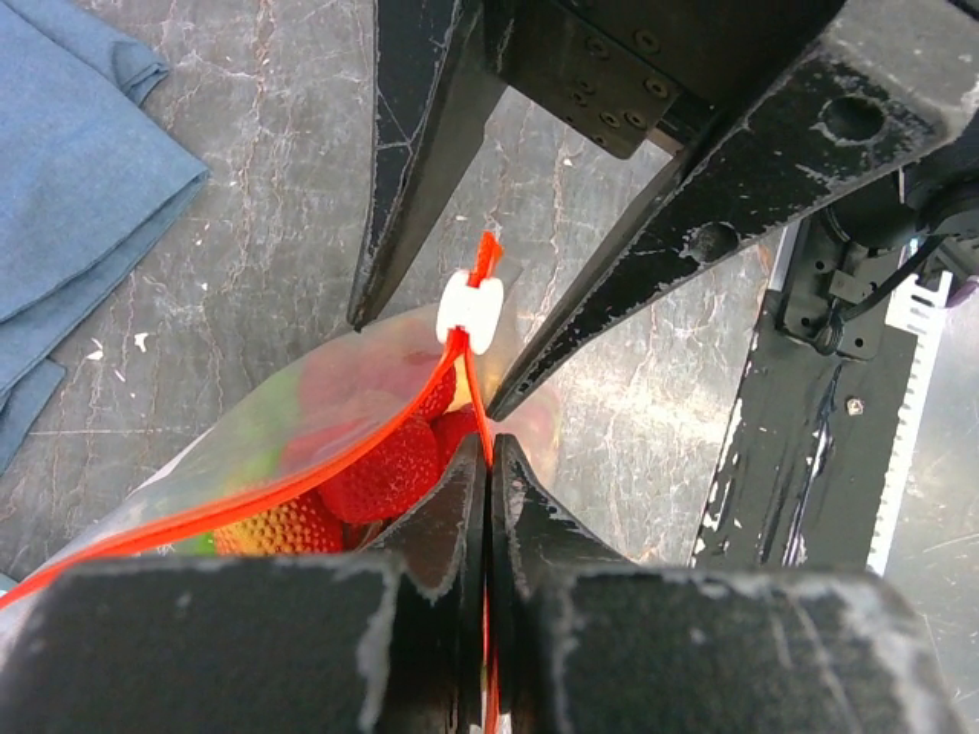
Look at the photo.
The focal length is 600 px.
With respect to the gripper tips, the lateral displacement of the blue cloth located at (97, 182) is 21.6 cm left.
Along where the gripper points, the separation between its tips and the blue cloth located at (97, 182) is 20.5 cm.
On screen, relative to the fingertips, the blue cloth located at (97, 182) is higher.
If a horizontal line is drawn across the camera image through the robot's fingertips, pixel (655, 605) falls below it.
